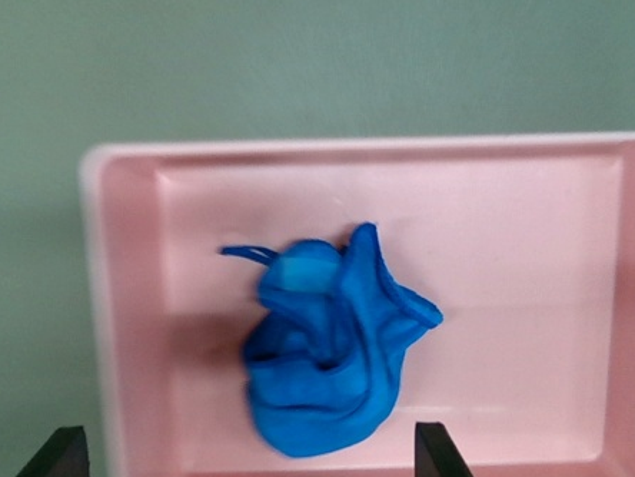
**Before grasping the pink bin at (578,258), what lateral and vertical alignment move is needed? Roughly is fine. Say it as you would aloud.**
Right two hundred four millimetres, then up nineteen millimetres

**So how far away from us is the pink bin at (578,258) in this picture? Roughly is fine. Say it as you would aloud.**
Three hundred sixty-three millimetres

